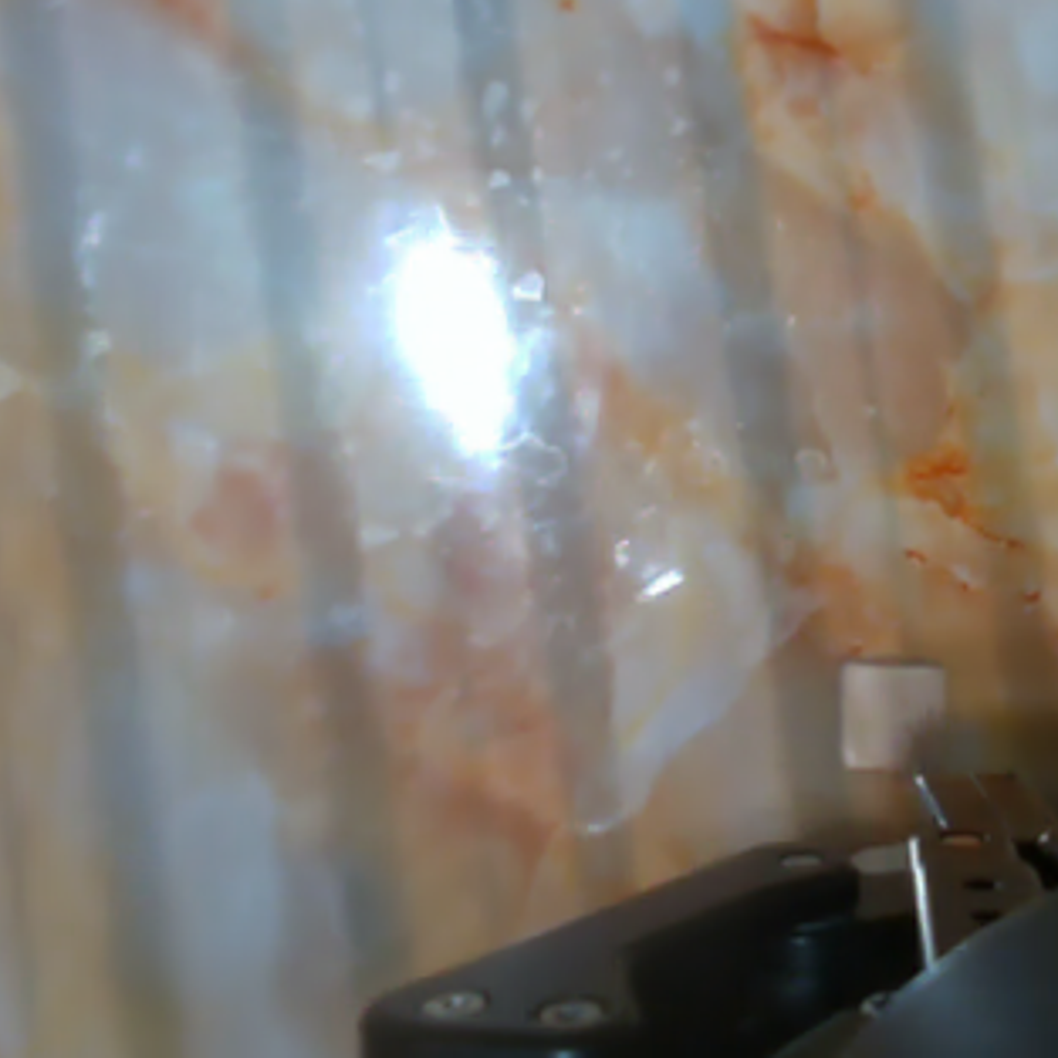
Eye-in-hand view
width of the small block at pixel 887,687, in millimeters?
19 millimeters
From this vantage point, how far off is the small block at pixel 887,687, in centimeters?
28.7 centimeters
